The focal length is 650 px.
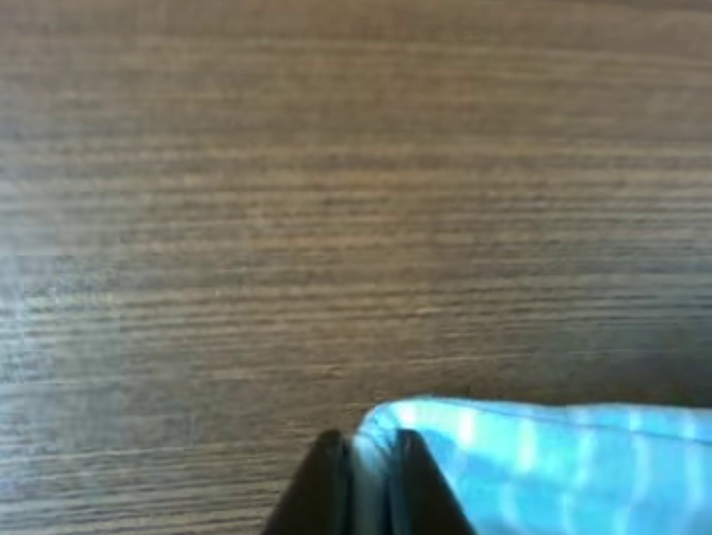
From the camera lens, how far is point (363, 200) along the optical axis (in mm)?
148

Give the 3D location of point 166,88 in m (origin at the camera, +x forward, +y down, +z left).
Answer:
(0.147, -0.041, 0.043)

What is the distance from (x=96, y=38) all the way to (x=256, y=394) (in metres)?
0.09

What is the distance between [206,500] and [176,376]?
1.01 inches

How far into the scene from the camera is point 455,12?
0.16 meters

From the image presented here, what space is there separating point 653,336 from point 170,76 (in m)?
0.13

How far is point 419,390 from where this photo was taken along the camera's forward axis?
0.467 feet

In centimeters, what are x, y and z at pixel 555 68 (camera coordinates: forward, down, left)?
(15.8, -5.0, -5.0)

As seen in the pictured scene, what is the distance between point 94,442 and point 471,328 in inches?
3.25

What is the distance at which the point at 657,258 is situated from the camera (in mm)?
153

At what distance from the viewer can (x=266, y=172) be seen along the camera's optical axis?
146 mm

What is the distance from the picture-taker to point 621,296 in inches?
5.91

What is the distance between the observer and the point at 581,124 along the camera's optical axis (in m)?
0.16

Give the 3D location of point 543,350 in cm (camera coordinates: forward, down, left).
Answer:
(14.6, 1.9, -4.3)

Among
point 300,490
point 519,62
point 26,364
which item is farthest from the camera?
point 519,62

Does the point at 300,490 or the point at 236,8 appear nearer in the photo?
the point at 300,490

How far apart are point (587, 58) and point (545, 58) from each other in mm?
11

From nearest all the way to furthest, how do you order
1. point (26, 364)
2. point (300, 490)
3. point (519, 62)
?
point (300, 490), point (26, 364), point (519, 62)

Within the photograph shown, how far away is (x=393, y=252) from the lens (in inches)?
5.76

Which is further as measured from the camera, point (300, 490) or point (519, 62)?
point (519, 62)

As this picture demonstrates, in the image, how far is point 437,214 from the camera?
0.15m

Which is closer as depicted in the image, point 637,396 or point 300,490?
point 300,490

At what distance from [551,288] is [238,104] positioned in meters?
0.08
